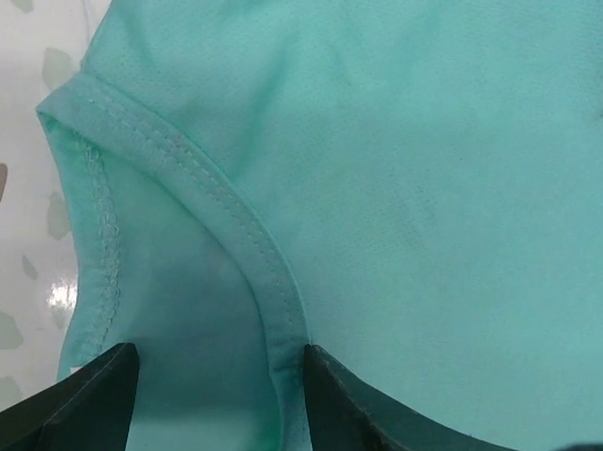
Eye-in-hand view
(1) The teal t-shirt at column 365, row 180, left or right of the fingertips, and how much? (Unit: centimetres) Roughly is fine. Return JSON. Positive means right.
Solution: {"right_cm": 5}
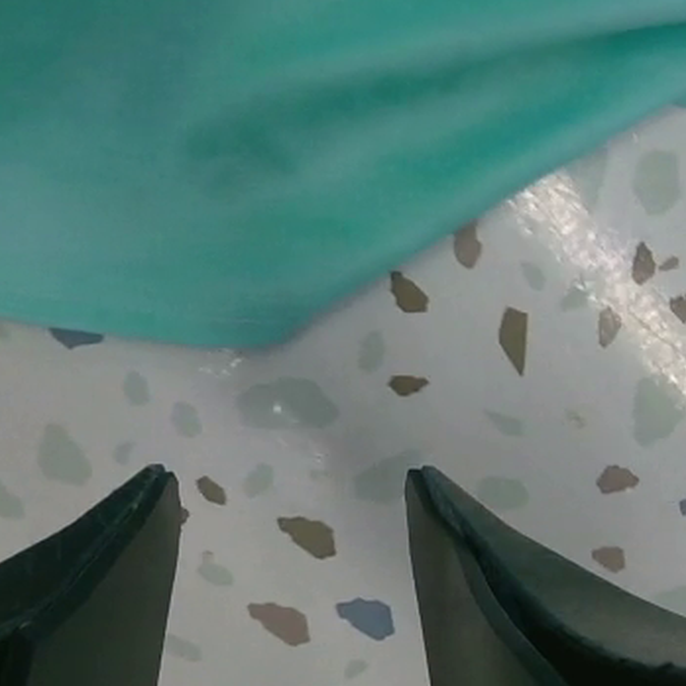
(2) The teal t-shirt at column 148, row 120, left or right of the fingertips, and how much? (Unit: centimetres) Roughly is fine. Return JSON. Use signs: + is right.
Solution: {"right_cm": -4}
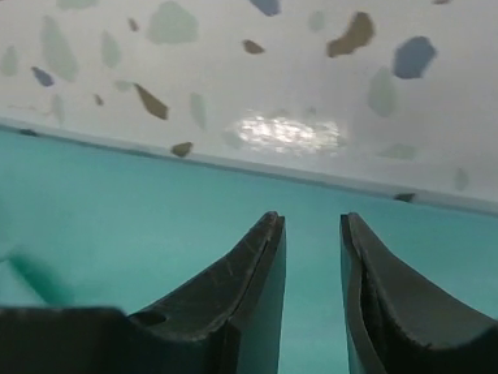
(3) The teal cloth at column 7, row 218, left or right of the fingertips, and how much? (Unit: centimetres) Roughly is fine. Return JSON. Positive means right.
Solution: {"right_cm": -15}
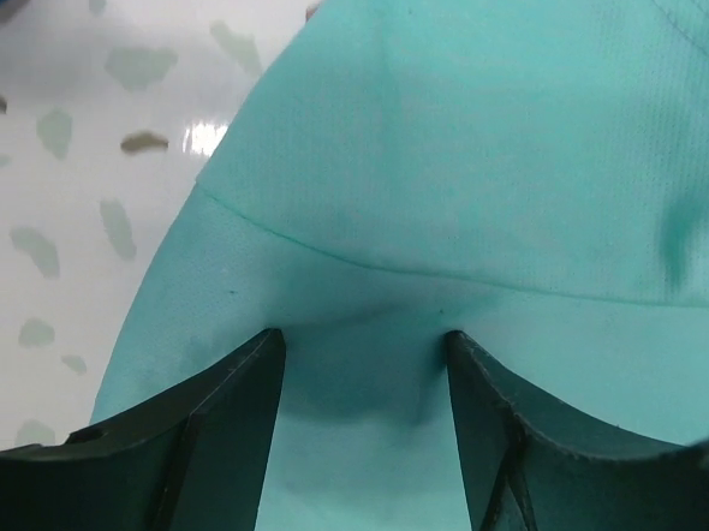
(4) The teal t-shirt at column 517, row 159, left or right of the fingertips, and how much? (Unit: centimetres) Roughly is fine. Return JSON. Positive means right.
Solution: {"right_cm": 5}
